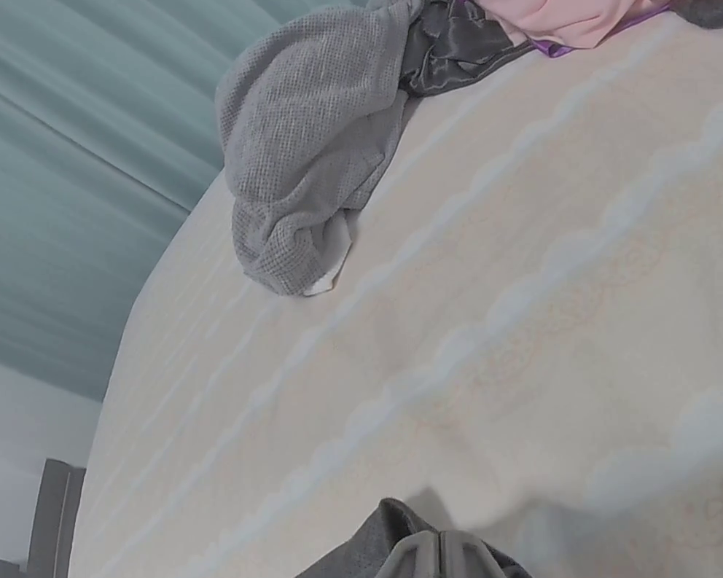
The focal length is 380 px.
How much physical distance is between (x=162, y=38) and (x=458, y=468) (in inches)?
60.78

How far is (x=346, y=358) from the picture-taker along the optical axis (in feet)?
0.644

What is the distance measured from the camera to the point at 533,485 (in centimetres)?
9.5

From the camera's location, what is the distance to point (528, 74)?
209mm

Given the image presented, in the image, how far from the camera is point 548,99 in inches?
7.14

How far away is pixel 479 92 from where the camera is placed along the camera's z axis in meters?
0.238

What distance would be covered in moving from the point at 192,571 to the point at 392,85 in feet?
1.290

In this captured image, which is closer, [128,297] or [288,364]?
[288,364]

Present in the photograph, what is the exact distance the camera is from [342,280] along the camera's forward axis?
23.9 centimetres

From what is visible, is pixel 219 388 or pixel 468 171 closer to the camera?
pixel 468 171

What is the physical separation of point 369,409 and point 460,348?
0.172 feet

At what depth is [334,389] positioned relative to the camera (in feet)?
0.629

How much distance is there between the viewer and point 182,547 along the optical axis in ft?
0.822

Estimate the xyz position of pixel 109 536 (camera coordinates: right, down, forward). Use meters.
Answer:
(-0.394, 0.344, 0.447)

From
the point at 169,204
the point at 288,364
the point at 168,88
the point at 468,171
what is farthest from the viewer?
the point at 169,204

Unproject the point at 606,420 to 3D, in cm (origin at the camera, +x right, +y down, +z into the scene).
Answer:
(7.0, 3.6, 8.9)

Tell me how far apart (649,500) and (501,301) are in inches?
3.47

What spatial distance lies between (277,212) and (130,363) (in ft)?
2.691

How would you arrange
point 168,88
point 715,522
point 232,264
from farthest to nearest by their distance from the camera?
1. point 168,88
2. point 232,264
3. point 715,522

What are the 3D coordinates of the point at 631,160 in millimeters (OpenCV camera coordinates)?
(104, -55, 124)

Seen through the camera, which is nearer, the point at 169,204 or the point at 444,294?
the point at 444,294

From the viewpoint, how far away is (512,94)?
20.9cm

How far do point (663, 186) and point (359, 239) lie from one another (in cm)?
17.8
